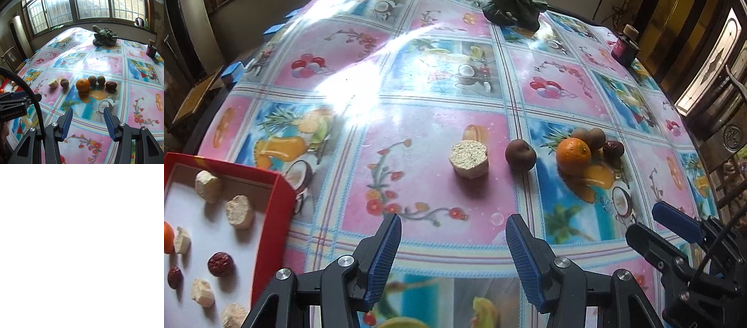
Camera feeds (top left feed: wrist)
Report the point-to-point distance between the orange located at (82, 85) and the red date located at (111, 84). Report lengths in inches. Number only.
2.6
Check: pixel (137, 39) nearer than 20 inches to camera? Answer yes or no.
no
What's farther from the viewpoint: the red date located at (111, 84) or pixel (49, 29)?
pixel (49, 29)
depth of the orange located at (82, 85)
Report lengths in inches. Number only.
7.0
